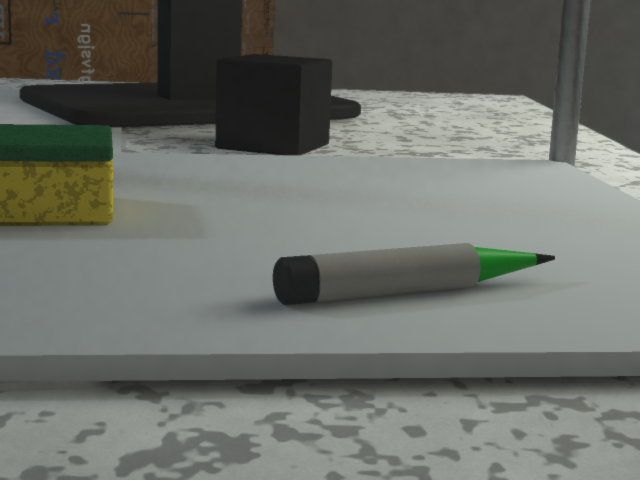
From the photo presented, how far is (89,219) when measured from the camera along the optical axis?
0.42 m

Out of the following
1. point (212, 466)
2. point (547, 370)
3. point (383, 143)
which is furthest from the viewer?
point (383, 143)

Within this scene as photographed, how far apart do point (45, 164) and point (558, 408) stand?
21.8 cm

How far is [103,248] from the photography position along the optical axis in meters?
0.39

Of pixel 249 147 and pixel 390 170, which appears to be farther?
pixel 249 147

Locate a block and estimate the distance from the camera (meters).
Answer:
[273,104], 0.647 meters

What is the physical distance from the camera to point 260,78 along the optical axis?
646mm

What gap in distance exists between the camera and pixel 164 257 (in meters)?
0.38

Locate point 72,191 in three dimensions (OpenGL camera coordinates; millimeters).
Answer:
(-93, 18, -416)

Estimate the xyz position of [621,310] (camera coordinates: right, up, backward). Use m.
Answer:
(0.093, -0.022, -0.341)

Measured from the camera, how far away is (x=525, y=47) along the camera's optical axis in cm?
399.1

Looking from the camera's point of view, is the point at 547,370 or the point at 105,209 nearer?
the point at 547,370

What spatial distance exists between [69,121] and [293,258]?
43.8cm

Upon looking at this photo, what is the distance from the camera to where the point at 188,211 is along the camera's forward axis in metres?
0.45

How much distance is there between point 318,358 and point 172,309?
0.05m

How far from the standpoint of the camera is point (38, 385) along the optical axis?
284 mm

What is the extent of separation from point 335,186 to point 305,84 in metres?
0.15

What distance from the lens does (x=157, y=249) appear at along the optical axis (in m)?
0.39
